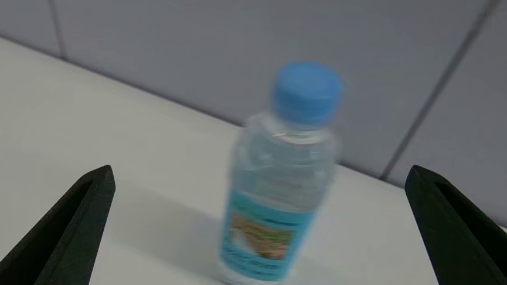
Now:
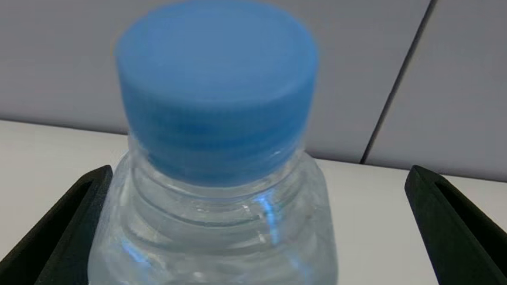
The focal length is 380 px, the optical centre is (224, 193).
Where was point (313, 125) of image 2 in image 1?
[347, 143]
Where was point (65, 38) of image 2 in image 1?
[199, 49]
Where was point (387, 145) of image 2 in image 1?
[397, 170]
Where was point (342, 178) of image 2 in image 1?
[358, 185]
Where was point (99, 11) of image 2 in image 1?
[226, 38]
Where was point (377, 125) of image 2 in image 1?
[392, 154]
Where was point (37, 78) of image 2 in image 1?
[170, 70]
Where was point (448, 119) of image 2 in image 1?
[443, 160]
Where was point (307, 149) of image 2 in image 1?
[339, 160]
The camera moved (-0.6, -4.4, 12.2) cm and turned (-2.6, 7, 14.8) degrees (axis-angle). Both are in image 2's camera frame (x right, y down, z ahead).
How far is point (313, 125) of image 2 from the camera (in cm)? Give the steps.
Same point in image 1: (347, 143)
Lens distortion: small
Without the rotation = (347, 143) rotated by (2.6, -7, -14.8) degrees = (280, 104)
Parallax in x = 280 - 313 = -33 px
Pixels from centre = 280 - 224 = 56 px
Depth = (focal length × move right - pixels from centre × move ahead) / parallax = (380 × (-0.6) - 56 × 12.2) / (-33) = (-228 - 683.2) / (-33) = -911.2 / (-33) = 27.6 cm
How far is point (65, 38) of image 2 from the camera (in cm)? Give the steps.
Same point in image 1: (199, 49)
Lens distortion: small
Without the rotation = (199, 49) rotated by (2.6, -7, -14.8) degrees = (111, 43)
Parallax in x = 111 - 65 = 46 px
Pixels from centre = 111 - 224 = -113 px
Depth = (focal length × move right - pixels from centre × move ahead) / parallax = (380 × (-0.6) - (-113) × 12.2) / 46 = (-228 - (-1378.6)) / 46 = 1150.6 / 46 = 25.0 cm
